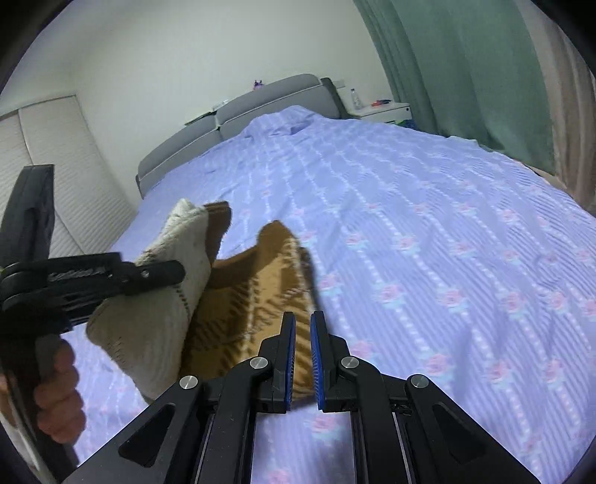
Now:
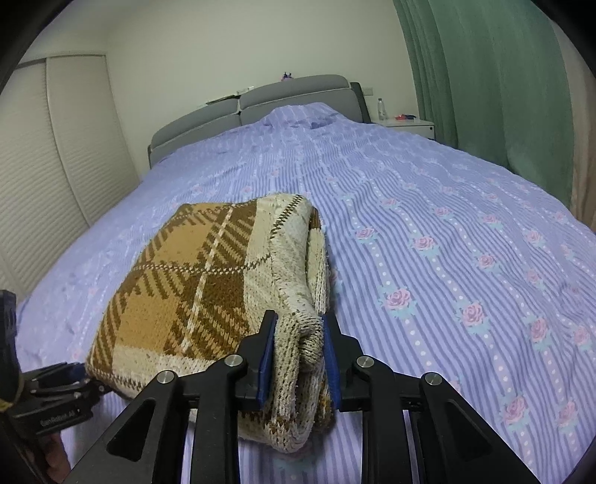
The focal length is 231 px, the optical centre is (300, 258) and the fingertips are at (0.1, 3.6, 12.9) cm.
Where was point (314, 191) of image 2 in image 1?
[305, 206]
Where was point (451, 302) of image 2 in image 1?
[433, 289]
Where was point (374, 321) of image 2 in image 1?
[372, 312]
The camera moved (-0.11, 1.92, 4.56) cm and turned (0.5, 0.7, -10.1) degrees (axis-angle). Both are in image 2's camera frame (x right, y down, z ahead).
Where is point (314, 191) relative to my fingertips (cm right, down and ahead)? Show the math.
Same point in image 1: (305, 206)
Lens distortion: small
Corrected for the turn = (305, 206) rotated by (-0.5, -0.7, 10.1) degrees = (311, 210)
Parallax in y = 210 - 191 = 19 px
Pixels from centre = 210 - 258 = -48 px
Depth = (focal length * move down - pixels from centre * move ahead) / parallax = (231 * 1.92 - (-48) * 4.56) / 19 = (443.52 - (-218.88)) / 19 = 662.4 / 19 = 34.9 cm
Right of the camera ≈ 2.1 cm
Down from the camera ≈ -10.5 cm
From the fingertips = (right, down, depth) - fingertips = (2.1, -10.5, 34.9) - (0.1, 3.6, 12.9) = (2.0, -14.1, 22.0) cm
Would the fingertips close on that exact spot? no
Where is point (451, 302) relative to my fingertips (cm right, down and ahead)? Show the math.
Same point in image 1: (433, 289)
Lens distortion: too large to triangulate
Depth by eye ≈ 15.0 cm
Right of the camera ≈ 11.8 cm
Down from the camera ≈ 3.4 cm
From the fingertips = (right, down, depth) - fingertips = (11.8, 3.4, 15.0) - (0.1, 3.6, 12.9) = (11.7, -0.2, 2.1) cm
Would the fingertips close on that exact spot? no
